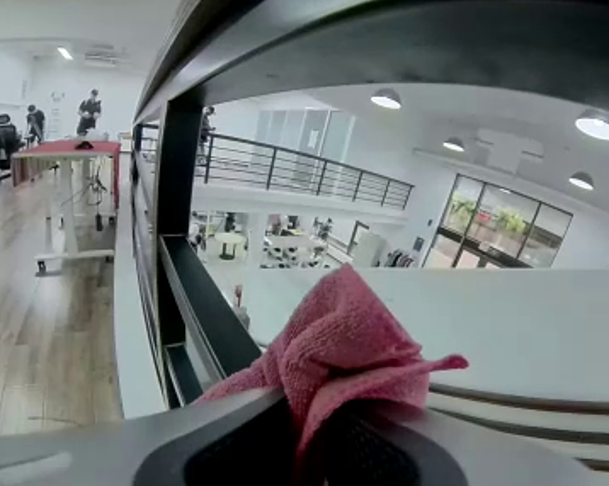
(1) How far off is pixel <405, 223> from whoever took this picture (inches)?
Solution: 277.4 in
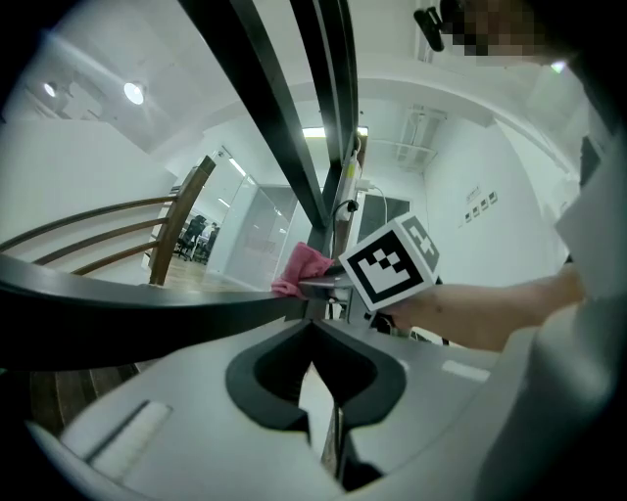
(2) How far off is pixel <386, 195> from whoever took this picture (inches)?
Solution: 94.3 in
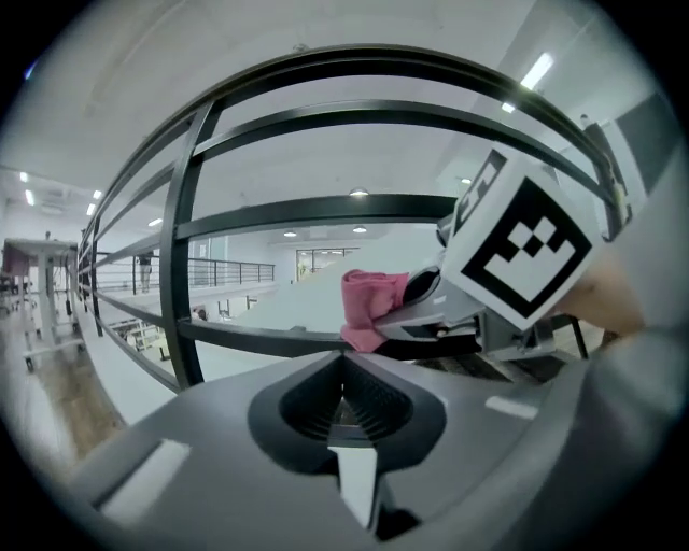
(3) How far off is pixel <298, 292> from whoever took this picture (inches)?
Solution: 62.4 in
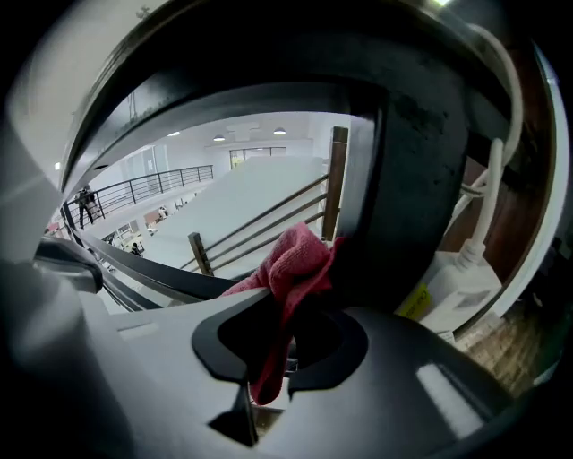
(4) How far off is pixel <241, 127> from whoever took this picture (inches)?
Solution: 177.5 in
